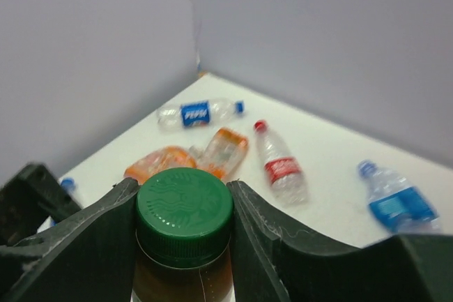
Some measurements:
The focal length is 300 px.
Input: How wide must the gripper open to fit around the bottle seen at x=284, y=174 (centimetres)?
Output: 6.8 cm
Input: Now determine: the blue Pepsi label seen at x=194, y=111 or the blue cap seen at x=366, y=167, which is farther from the camera?
Output: The blue Pepsi label
Input: Looking at this photo, what's the depth of the bottle seen at x=284, y=174 (centimetres)?
Output: 61.8 cm
